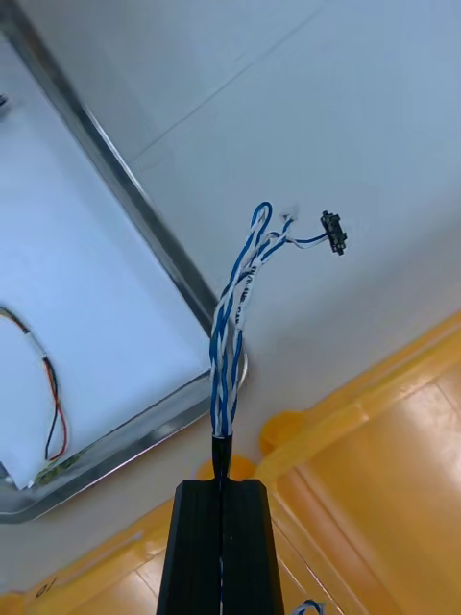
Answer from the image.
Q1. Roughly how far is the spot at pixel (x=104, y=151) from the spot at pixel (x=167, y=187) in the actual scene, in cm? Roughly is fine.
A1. About 5 centimeters

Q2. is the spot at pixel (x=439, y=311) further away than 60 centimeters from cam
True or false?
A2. False

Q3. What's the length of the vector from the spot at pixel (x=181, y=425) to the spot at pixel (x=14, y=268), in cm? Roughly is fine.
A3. About 18 centimeters

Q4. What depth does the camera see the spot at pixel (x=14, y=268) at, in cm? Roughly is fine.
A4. About 30 centimeters

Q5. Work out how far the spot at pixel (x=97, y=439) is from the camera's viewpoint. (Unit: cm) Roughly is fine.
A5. About 32 centimeters

